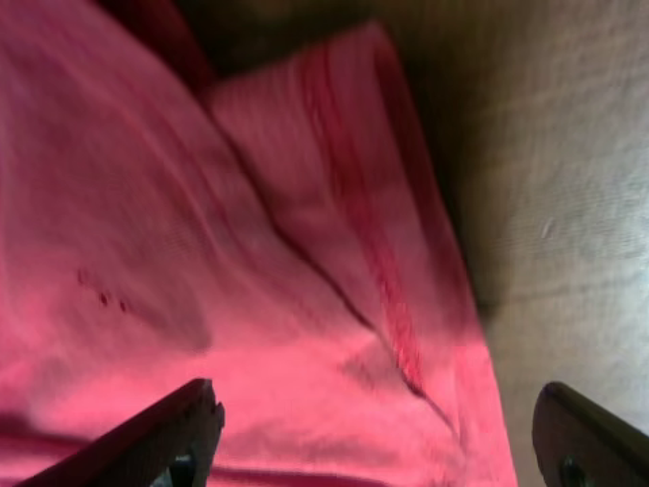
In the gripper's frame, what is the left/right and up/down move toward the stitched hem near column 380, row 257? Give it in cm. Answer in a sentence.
The gripper should go 0.1 centimeters to the right and 2.3 centimeters up.
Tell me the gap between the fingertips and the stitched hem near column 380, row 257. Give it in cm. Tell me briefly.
About 3.3 centimeters straight-line.
